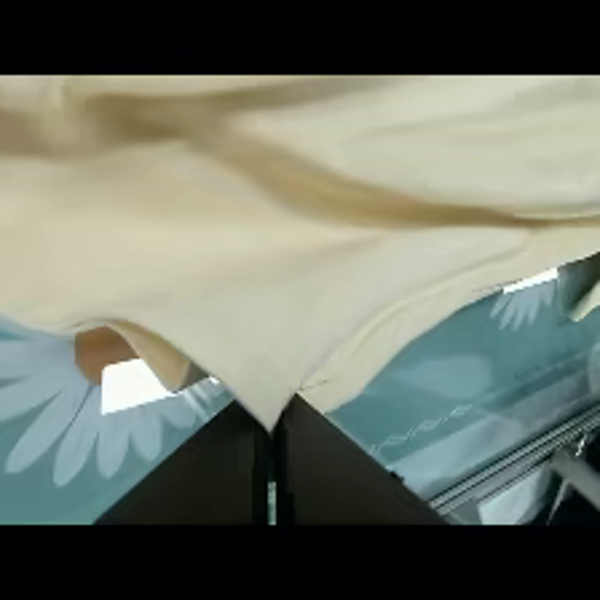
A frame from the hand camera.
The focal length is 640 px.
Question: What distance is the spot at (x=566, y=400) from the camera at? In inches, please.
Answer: 22.8 in

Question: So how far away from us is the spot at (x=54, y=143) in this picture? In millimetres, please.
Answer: 201 mm

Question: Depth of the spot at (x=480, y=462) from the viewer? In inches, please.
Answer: 20.0 in

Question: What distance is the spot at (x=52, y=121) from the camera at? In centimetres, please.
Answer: 19.8 cm

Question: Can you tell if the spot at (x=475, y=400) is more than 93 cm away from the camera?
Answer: No

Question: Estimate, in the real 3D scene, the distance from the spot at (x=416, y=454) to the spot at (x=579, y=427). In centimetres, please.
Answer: 25.4 cm

